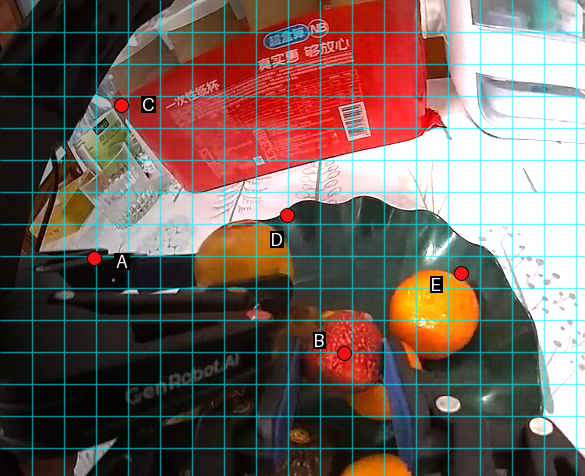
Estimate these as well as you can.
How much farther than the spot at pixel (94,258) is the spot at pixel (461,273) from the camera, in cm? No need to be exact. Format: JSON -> {"value_cm": 3}
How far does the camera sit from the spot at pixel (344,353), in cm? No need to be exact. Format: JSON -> {"value_cm": 10}
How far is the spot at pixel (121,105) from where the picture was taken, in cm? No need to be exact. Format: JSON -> {"value_cm": 25}
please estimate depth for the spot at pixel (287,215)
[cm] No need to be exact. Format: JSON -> {"value_cm": 23}
